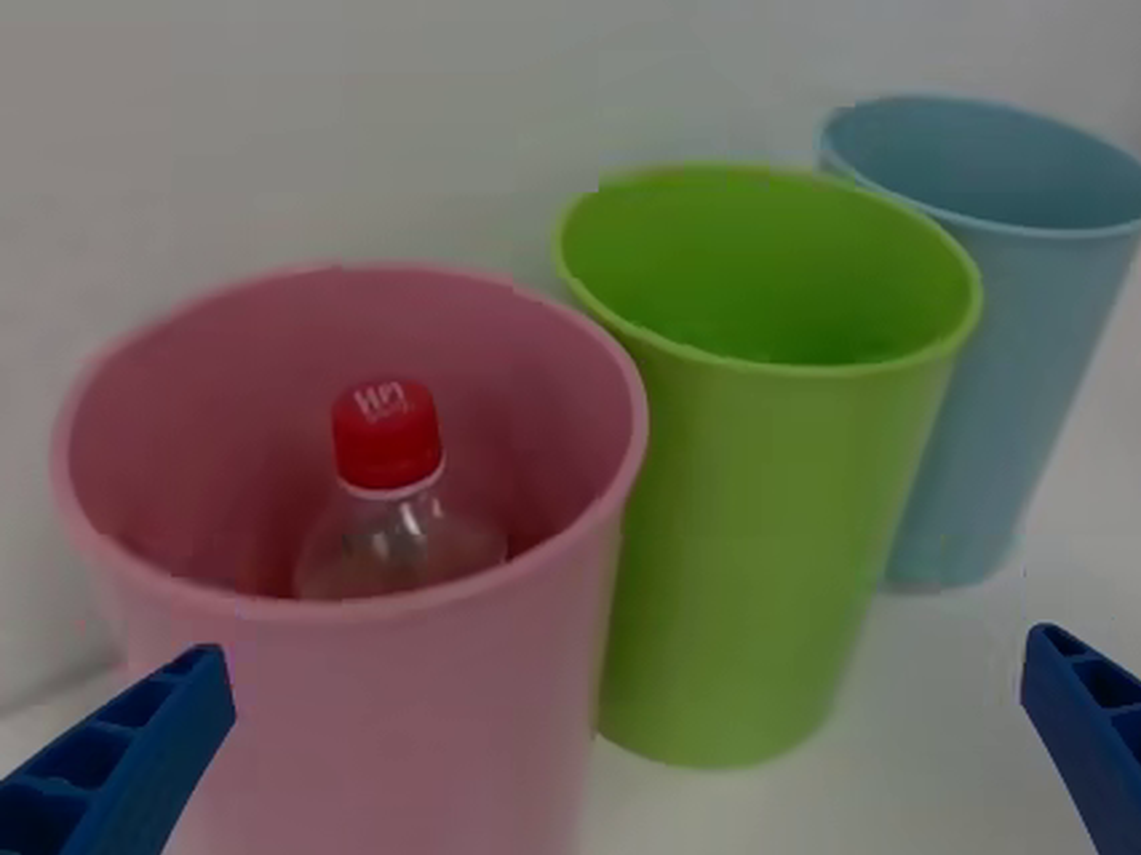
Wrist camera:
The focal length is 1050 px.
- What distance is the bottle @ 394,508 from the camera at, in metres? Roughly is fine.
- 0.35 metres, roughly.
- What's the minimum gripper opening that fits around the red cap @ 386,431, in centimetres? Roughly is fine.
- My estimate is 3 centimetres.
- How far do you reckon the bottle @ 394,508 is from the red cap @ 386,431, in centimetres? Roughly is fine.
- About 3 centimetres.
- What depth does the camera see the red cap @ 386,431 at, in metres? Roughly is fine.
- The red cap @ 386,431 sits about 0.33 metres away.
